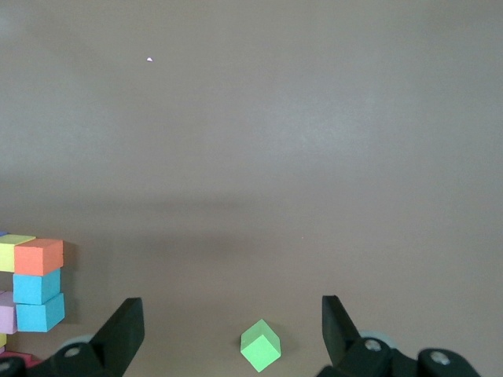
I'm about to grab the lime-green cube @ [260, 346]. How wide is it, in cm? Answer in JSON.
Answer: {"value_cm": 7.9}
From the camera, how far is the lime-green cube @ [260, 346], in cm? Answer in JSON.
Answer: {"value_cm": 60.8}
